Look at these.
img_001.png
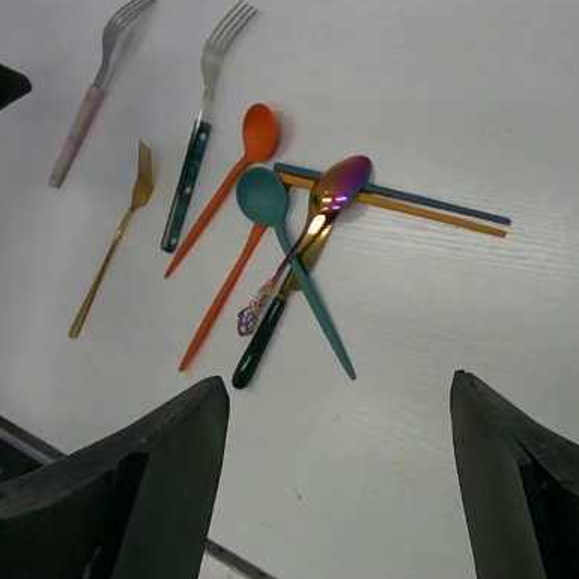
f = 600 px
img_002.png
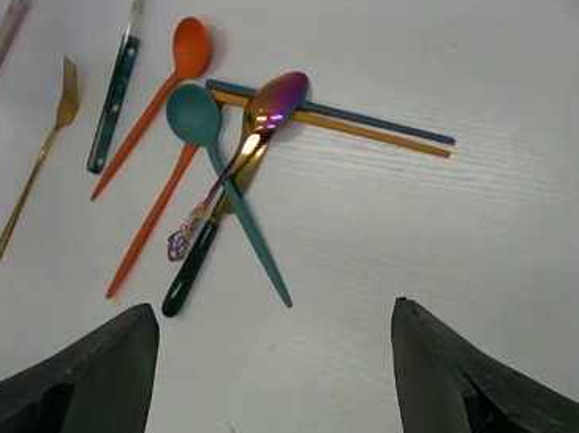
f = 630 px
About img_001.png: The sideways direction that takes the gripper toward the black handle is left.
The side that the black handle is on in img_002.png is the left.
